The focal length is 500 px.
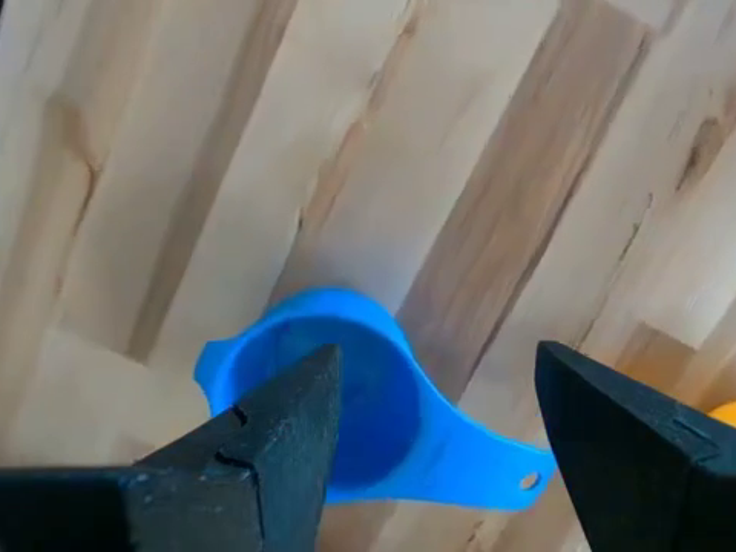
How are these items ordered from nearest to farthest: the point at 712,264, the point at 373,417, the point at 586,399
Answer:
the point at 586,399, the point at 373,417, the point at 712,264

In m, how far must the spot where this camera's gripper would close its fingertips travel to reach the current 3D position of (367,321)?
0.065

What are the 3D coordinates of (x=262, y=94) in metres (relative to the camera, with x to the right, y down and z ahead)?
(-0.040, -0.070, 0.194)

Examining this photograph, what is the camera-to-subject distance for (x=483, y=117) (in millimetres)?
194

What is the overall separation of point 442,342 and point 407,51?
120 mm

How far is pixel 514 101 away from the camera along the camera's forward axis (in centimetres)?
19.2

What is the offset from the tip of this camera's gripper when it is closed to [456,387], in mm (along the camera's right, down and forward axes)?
(23, 31, 115)

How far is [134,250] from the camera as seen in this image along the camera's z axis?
0.689 ft

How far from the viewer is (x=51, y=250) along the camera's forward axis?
21.1cm

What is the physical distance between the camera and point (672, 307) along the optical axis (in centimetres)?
21.1

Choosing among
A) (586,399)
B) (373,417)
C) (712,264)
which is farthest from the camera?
(712,264)

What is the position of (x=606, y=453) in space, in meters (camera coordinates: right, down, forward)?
(0.037, 0.028, 0.075)

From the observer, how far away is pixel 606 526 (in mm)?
76

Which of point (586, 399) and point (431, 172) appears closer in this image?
point (586, 399)

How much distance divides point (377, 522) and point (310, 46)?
21.5cm

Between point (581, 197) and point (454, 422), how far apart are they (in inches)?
4.16

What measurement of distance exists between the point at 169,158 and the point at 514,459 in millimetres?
178

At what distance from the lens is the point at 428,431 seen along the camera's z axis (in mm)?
177

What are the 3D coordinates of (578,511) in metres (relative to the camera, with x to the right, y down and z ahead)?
(0.037, 0.041, 0.085)

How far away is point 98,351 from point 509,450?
177 mm

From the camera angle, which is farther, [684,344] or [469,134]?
[684,344]

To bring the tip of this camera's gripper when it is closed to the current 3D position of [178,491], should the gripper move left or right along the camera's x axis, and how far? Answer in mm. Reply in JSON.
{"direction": "left", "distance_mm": 33}

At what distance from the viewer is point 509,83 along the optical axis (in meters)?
0.190

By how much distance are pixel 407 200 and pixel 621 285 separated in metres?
0.101

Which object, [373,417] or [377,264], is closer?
[373,417]

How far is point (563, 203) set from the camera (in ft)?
0.661

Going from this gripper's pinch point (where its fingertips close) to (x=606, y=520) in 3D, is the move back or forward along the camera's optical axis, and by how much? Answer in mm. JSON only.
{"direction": "back", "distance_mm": 33}
